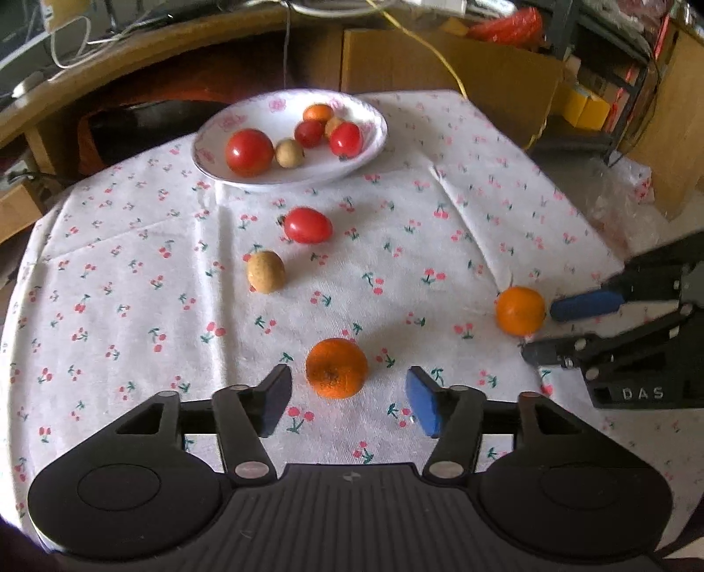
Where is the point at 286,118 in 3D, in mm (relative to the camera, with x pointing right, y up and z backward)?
(-71, 193, -311)

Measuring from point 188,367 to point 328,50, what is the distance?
439mm

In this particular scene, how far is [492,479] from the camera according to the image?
0.054 meters

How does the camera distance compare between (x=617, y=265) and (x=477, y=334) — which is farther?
(x=617, y=265)

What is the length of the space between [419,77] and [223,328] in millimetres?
395

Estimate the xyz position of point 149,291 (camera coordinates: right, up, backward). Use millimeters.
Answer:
(-145, 5, -204)

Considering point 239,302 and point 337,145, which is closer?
point 239,302

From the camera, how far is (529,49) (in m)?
0.371

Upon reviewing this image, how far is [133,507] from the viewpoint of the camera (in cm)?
4.1

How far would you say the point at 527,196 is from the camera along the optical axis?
0.908ft

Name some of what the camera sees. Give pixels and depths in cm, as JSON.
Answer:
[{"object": "plate", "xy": [374, 145], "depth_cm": 25.8}]

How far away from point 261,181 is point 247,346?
0.144 metres

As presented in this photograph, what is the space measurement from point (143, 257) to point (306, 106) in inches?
9.05

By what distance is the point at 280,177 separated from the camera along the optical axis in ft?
0.857

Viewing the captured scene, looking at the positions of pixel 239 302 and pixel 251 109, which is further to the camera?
pixel 251 109

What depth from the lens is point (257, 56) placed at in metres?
0.414

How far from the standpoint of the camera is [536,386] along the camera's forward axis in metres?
0.181

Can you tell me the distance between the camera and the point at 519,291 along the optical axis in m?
0.188
